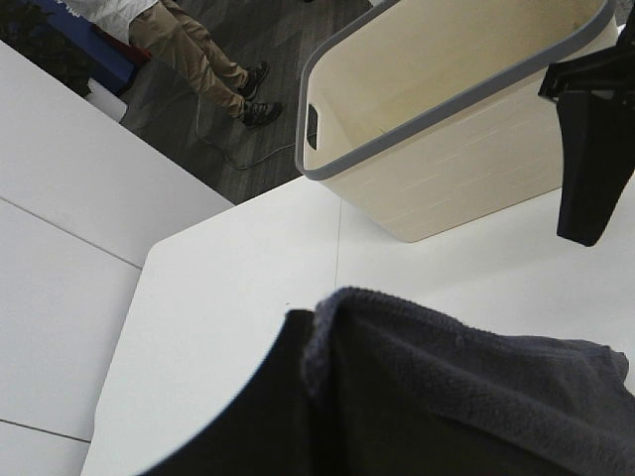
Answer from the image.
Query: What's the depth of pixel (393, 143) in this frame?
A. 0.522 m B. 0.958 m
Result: A.
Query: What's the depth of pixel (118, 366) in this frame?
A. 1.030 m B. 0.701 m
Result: A.
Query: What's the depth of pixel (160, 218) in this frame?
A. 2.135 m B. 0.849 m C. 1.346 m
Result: C.
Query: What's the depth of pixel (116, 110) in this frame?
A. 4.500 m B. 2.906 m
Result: A.
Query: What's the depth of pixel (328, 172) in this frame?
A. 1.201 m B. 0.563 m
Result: B.
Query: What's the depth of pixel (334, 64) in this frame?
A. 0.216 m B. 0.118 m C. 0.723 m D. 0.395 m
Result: C.
